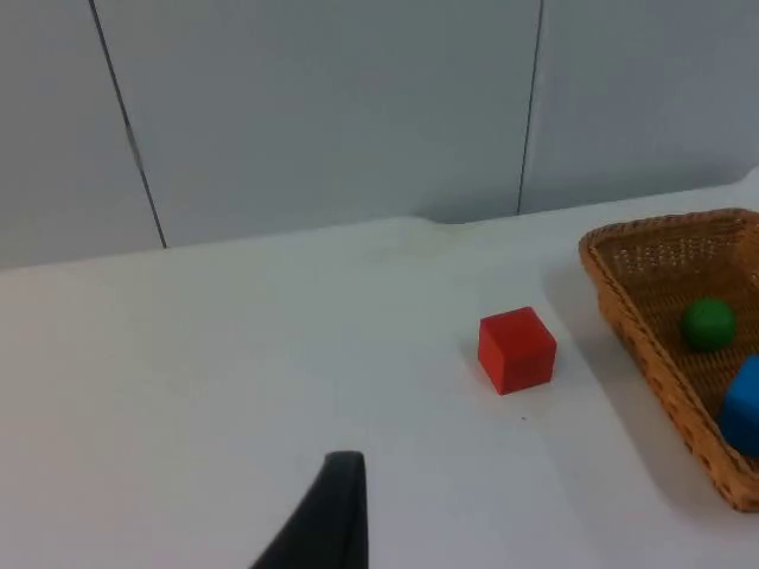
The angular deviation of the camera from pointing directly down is 50°.
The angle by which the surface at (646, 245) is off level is 74°.
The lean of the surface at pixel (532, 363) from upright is 4°.
